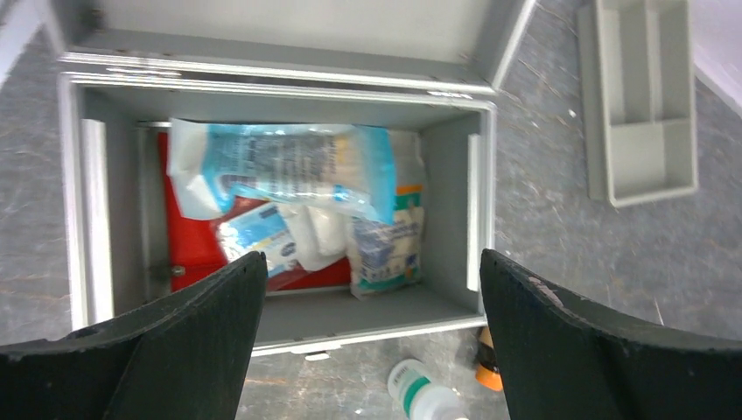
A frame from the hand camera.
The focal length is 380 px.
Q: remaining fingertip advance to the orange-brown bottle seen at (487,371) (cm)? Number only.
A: 3.6
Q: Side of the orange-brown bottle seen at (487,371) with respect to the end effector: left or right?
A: right
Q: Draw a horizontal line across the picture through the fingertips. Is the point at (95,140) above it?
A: yes
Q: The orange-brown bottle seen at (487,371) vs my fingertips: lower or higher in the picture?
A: lower
